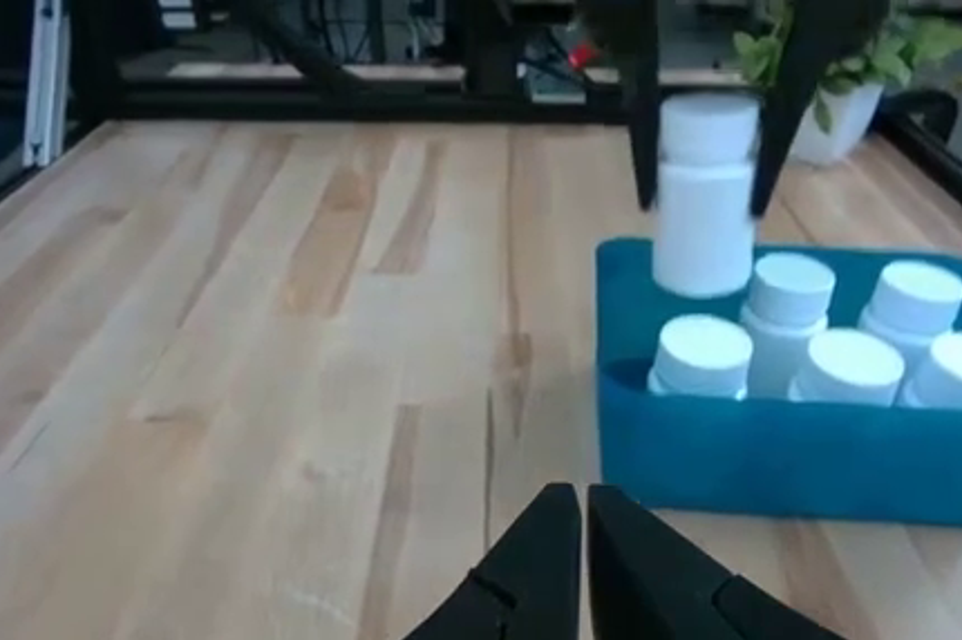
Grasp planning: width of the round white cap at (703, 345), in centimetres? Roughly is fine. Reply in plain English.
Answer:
Edge to edge, the round white cap at (703, 345) spans 3 centimetres.
